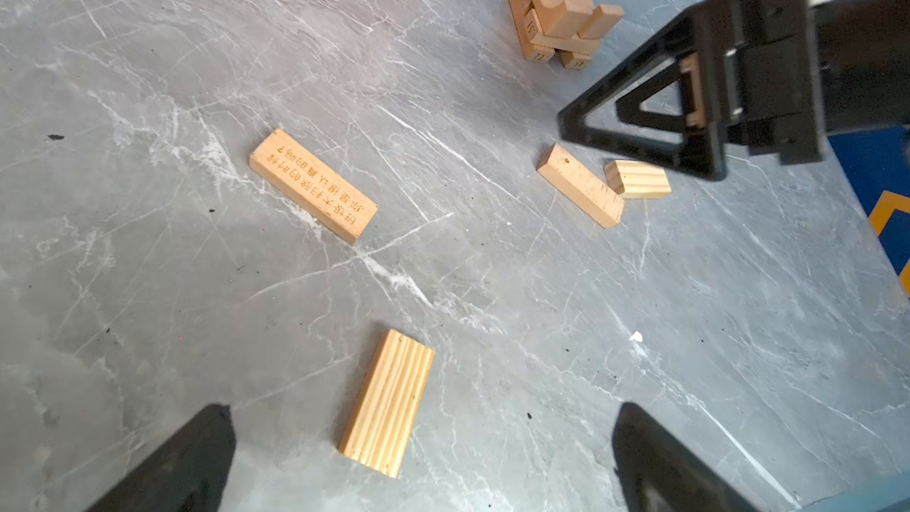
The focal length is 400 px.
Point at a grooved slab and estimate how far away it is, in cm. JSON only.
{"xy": [380, 426], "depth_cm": 19.9}
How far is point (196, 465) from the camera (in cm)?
7.9
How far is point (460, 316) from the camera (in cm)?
25.3
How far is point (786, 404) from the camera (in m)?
0.34
